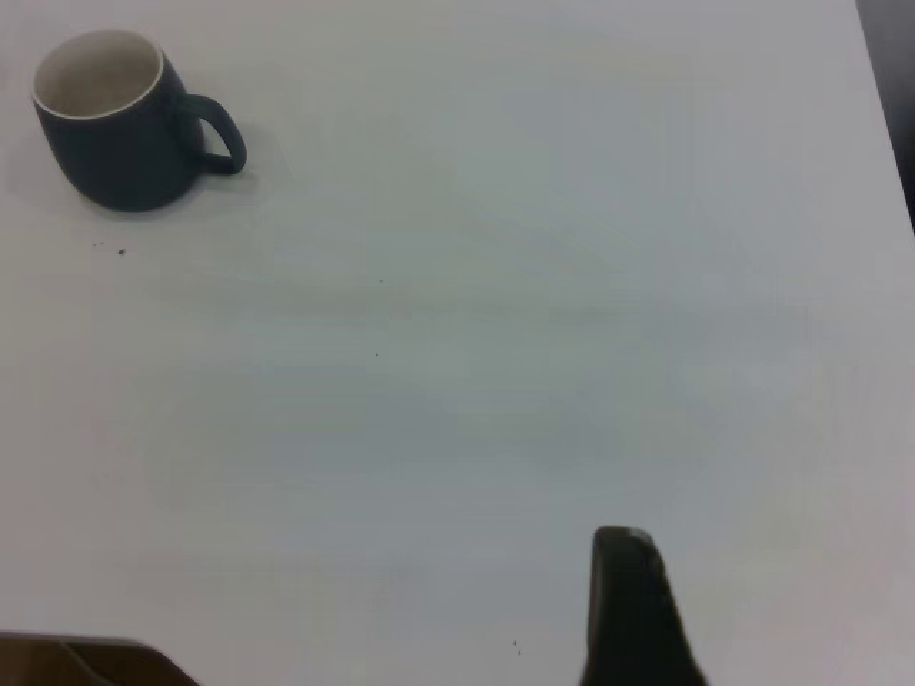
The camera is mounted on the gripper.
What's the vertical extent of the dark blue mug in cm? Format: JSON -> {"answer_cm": 8.8}
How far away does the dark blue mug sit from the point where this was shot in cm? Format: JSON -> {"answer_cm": 51.7}
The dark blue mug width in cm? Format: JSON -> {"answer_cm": 9.1}
